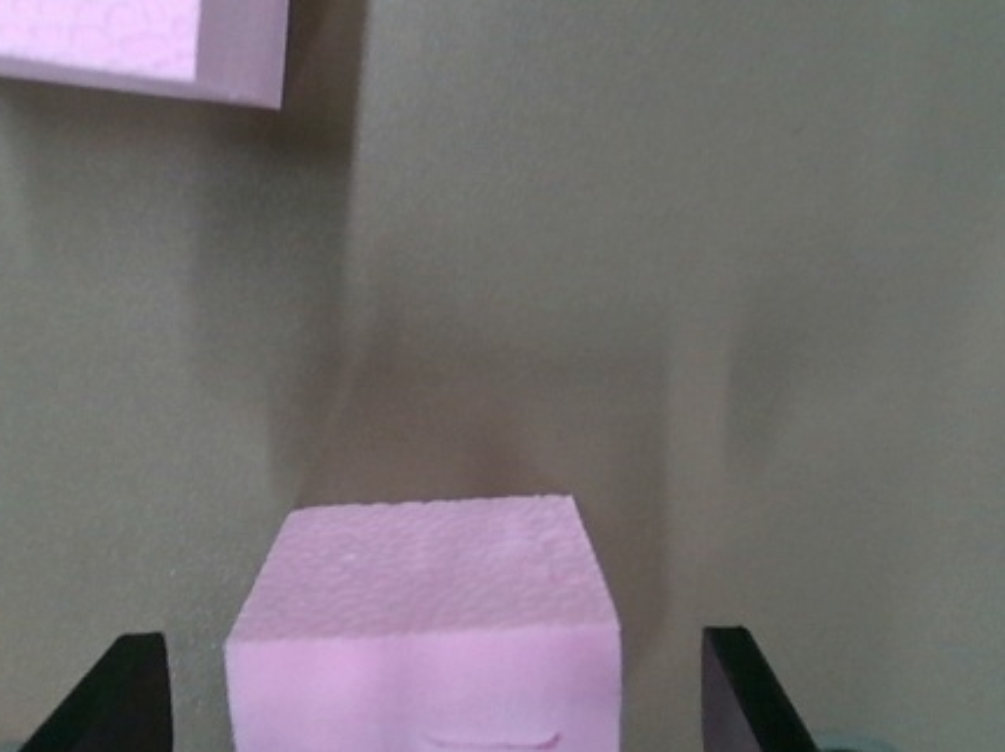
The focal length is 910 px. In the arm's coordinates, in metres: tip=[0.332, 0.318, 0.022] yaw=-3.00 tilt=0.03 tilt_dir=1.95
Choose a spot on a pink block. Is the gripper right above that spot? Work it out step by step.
Pink block: pixel (426, 687)
Where the gripper would land: (436, 645)
Offset right in the picture ≈ 0.001 m
Offset up in the picture ≈ 0.016 m (measured in the arm's xy plane; from this camera angle, the point appears below the landing spot)
Picture right, in the arm's axes = (cos(yaw), sin(yaw)) = (cos(-3.00), sin(-3.00)) = (-0.990, -0.141)
Picture up, in the arm's axes = (-sin(yaw), cos(yaw)) = (0.141, -0.990)
Move = offset right × picture right + offset up × picture up = 0.001 × (-0.990, -0.141) + 0.016 × (0.141, -0.990) = (0.001, -0.016) m
Target = tip + move = (0.332, 0.318) + (0.001, -0.016) = (0.333, 0.302) m
Distance to move = √(0.001² + (-0.016)²) = 0.016 m
Lined up (within 0.02 m)? 0.016 < 0.02, so yes
